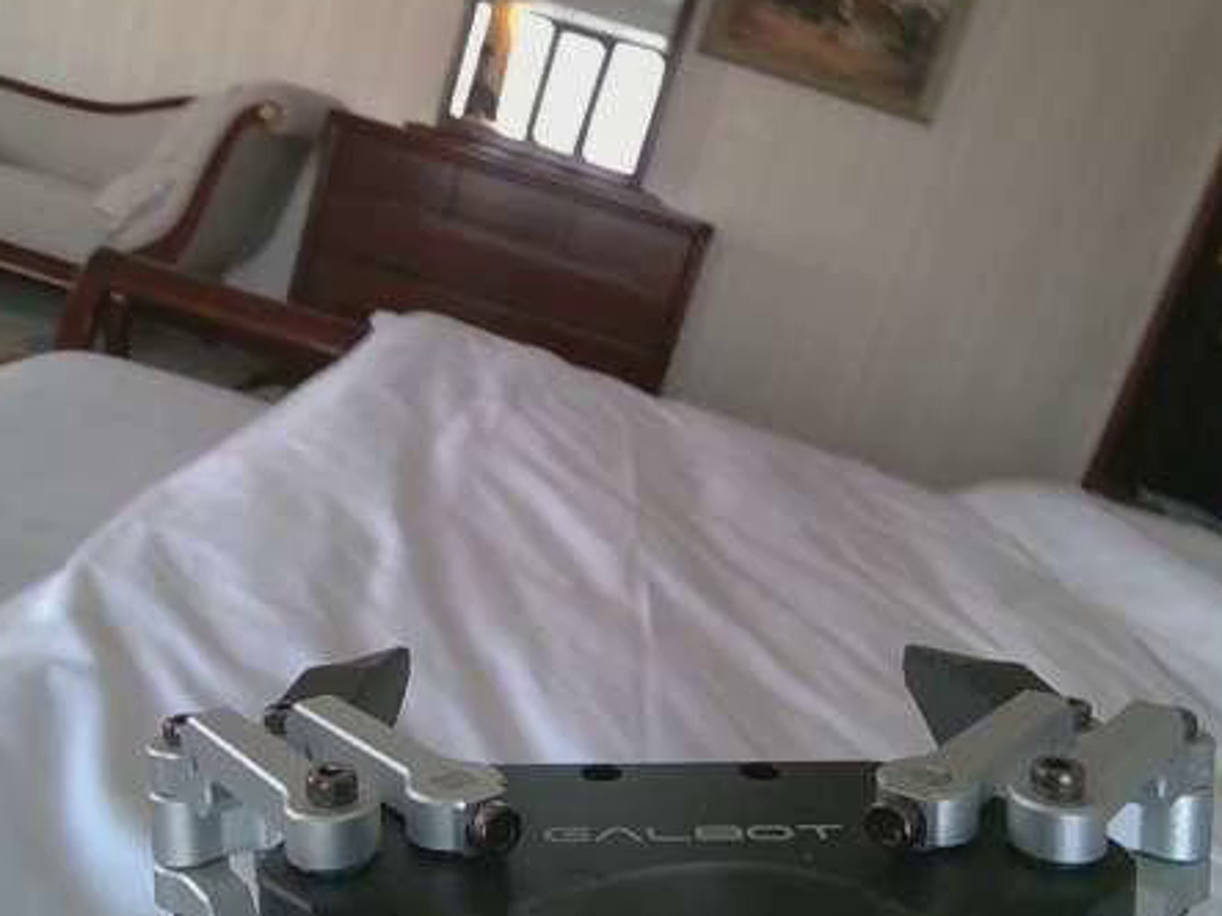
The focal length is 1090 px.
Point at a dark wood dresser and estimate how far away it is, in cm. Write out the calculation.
Position in the image: (426, 219)
Edge pixels: (312, 204), (688, 294)
Size in the image = sqrt((688 - 312)^2 + (294 - 204)^2) = 387 px
Actual size: about 113.6 cm
Depth = focal length * actual size / size in the image = 1090 * 113.6 / 387 = 320.0 cm
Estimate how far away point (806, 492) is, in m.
1.42
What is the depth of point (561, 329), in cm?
326.4
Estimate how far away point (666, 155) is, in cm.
359.2
